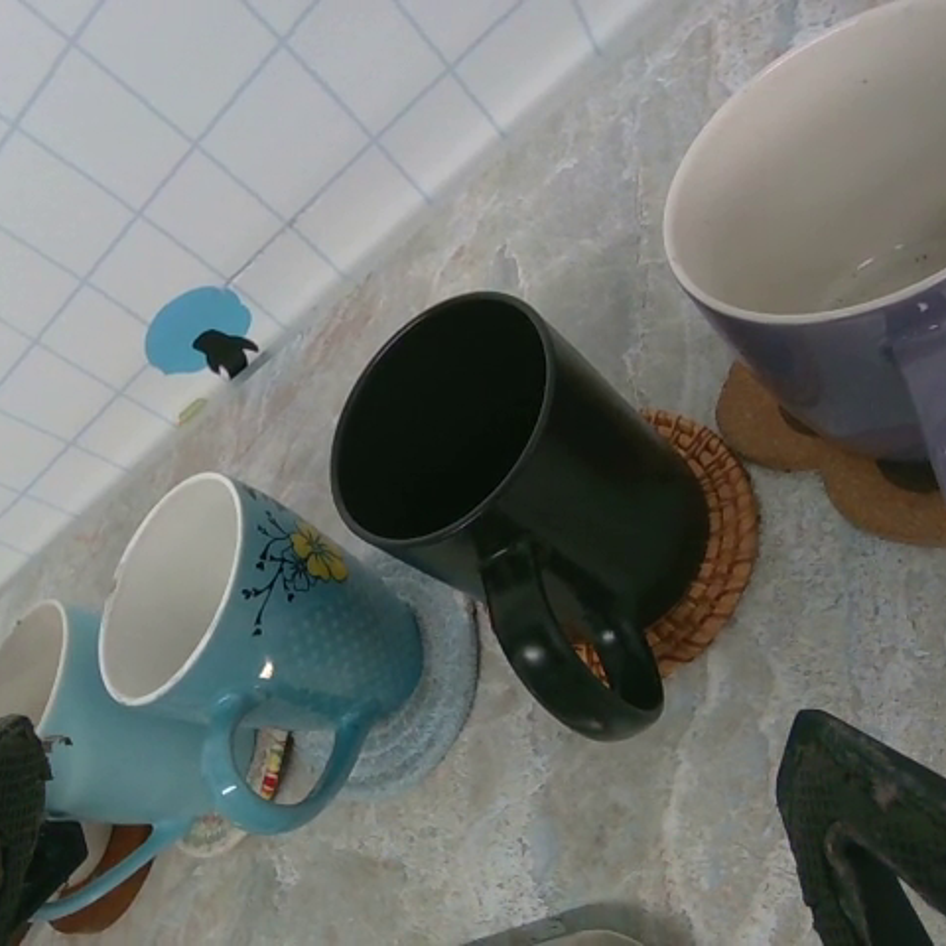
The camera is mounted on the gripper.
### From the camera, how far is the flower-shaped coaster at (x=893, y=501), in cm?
21.6 centimeters

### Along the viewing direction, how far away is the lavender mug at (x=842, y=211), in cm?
22.1 centimeters

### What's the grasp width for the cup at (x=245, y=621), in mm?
74 millimeters

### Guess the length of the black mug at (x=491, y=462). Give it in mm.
121 millimeters

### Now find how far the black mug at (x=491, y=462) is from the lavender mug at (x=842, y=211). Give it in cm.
13.1 centimeters

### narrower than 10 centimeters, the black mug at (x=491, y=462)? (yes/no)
Yes

